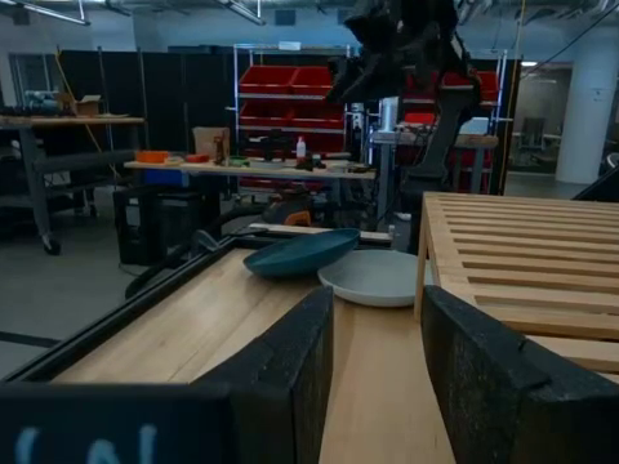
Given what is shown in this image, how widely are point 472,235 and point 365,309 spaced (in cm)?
27.9

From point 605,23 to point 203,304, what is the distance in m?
5.59

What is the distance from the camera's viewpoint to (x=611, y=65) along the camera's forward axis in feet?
14.18

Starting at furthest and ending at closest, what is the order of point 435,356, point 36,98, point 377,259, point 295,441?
point 36,98 > point 377,259 > point 435,356 > point 295,441

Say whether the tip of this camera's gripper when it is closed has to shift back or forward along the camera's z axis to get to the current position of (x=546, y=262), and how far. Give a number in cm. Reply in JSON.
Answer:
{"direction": "forward", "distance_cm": 15.2}

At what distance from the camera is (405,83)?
0.55 m

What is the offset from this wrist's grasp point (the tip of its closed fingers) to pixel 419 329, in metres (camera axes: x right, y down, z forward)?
(0.121, 0.104, 0.412)

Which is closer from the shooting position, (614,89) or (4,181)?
(4,181)

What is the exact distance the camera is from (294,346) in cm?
7.2

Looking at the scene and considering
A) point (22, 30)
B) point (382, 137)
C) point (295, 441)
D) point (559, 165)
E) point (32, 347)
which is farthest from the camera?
point (22, 30)

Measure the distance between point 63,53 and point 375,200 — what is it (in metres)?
4.48

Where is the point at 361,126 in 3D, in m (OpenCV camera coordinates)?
(0.351, -0.697, 2.762)

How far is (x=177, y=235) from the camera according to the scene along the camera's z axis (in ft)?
10.38

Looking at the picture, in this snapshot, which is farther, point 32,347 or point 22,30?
point 22,30

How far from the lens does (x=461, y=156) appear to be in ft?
9.68

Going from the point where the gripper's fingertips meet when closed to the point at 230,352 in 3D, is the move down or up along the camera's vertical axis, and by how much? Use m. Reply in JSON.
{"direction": "down", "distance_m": 0.115}

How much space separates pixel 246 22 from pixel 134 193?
3149mm

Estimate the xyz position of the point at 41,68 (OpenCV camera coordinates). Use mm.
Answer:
(-3277, -2006, 5410)

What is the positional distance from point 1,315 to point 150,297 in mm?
2471

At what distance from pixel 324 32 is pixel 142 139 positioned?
8.336 feet

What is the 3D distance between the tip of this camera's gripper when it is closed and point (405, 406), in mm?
315

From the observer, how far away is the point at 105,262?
3.34 meters

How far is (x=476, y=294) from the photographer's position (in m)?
0.21

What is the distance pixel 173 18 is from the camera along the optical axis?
5.34 m

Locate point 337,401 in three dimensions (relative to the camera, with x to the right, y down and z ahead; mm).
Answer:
(26, 159, 388)

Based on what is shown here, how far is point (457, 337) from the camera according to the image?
0.08 metres

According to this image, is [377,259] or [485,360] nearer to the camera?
[485,360]
